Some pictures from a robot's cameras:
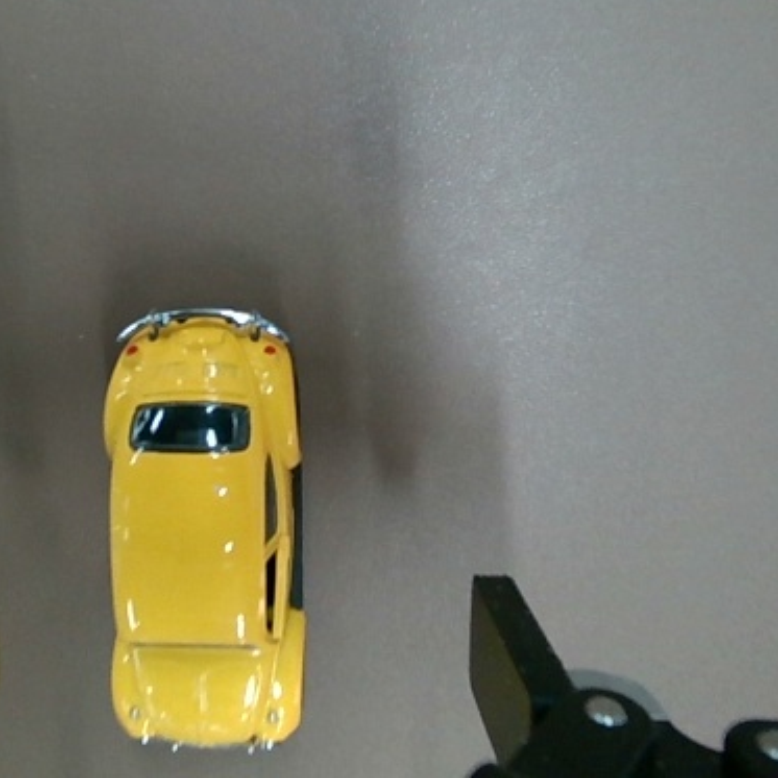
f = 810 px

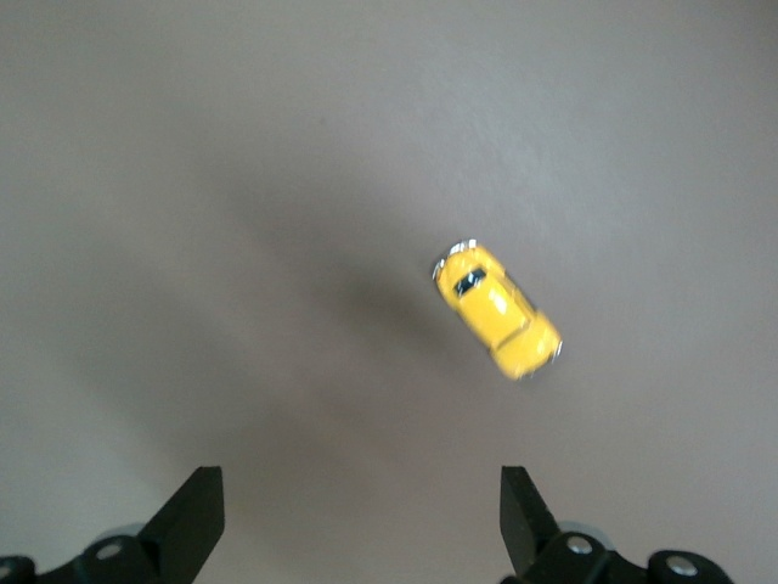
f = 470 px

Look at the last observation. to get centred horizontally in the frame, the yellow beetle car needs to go left.
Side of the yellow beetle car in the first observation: left.
